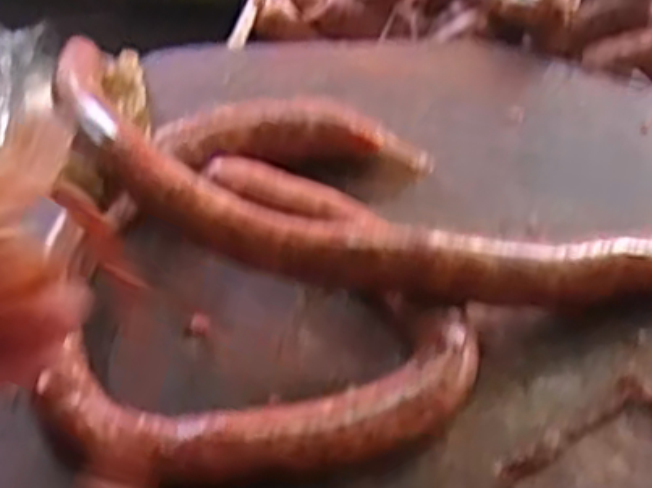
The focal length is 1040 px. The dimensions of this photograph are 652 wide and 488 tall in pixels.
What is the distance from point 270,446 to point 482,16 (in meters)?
0.315

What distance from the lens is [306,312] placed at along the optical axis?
0.412 metres

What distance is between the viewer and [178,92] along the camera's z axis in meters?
0.512

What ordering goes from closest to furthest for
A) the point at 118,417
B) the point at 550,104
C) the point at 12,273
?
the point at 12,273
the point at 118,417
the point at 550,104

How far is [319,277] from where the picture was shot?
0.382 meters

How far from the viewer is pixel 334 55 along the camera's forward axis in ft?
1.755

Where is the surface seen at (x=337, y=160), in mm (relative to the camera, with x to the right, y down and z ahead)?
(5, -37, 466)

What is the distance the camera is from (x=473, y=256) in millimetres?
379

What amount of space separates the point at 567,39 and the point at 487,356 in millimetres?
226

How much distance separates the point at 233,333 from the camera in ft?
1.319

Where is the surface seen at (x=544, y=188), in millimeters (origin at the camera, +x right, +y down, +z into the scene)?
(97, -25, 466)

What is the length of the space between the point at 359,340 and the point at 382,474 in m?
0.061

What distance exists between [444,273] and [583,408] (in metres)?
0.070

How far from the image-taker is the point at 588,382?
387 mm

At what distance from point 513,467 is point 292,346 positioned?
95 mm

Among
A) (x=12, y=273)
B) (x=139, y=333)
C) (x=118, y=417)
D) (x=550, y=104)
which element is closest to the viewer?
(x=12, y=273)

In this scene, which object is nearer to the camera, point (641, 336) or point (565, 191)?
point (641, 336)

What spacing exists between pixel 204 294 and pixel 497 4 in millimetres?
242

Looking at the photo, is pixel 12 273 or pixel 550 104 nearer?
pixel 12 273

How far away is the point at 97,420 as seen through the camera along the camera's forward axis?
352mm

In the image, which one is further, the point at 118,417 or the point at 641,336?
the point at 641,336

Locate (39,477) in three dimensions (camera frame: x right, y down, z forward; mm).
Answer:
(-98, 80, 353)

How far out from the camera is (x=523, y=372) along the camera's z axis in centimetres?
39.0
